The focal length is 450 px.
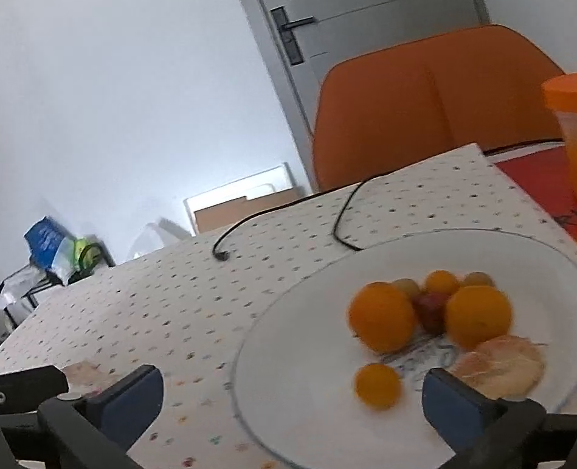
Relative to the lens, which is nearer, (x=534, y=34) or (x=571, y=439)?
(x=571, y=439)

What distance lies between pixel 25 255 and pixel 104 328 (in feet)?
6.506

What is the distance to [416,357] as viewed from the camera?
0.256m

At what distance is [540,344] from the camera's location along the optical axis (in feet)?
0.694

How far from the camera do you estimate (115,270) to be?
645mm

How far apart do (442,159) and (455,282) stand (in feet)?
1.043

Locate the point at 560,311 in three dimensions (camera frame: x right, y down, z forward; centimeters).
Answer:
(14.6, 3.9, 21.0)

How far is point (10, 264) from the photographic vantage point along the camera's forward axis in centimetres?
210.1

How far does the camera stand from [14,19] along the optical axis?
5.308ft

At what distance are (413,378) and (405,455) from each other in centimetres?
6.3

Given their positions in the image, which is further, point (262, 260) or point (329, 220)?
point (329, 220)

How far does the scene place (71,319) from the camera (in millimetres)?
537

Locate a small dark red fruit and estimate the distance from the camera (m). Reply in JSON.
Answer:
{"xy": [431, 309], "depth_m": 0.263}

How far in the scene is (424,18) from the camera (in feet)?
5.024

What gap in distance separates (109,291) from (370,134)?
1.546 ft

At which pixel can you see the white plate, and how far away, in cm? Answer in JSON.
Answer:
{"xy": [278, 409], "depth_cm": 23.0}

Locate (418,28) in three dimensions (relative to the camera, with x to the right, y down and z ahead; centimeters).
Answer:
(48.5, -78.4, 154.9)

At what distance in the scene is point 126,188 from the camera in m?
1.904

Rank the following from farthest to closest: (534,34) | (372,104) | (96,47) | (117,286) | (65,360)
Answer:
(96,47) → (534,34) → (372,104) → (117,286) → (65,360)
